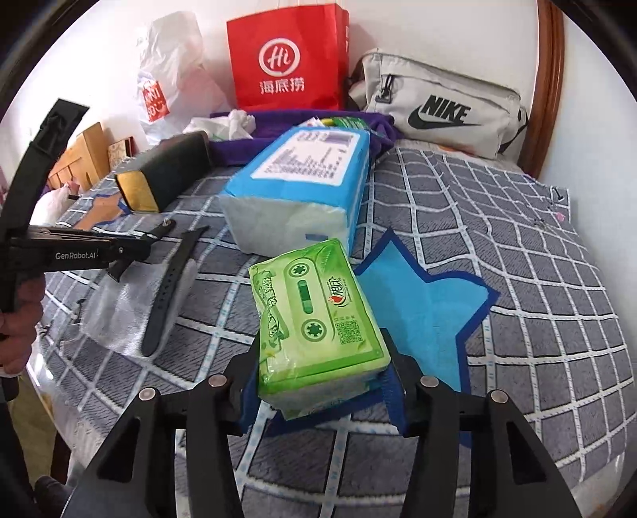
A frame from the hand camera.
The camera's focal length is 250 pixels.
> From the camera's point of view, which is nearer: the green tissue pack at x=318, y=319 or pixel x=426, y=330?
1. the green tissue pack at x=318, y=319
2. pixel x=426, y=330
1.
> Report the depth value at the blue star at x=429, y=307.
1. 55 cm
2. 35 cm
3. 14 cm
4. 23 cm
3.
> What depth would a depth sensor at the camera report for pixel x=227, y=237?
1. 43 cm
2. 5 cm
3. 10 cm
4. 20 cm
4.
> how about pixel x=242, y=179, is it farther than 6 cm from the camera
1. No
2. Yes
2.
> Tell me how far into the scene pixel x=453, y=228 sits, measured from the camera.
1. 19 cm
2. 34 cm
1.
> Can you tell me whether pixel x=182, y=146 or pixel x=274, y=123 is closer to the camera?
1. pixel x=274, y=123
2. pixel x=182, y=146
2.
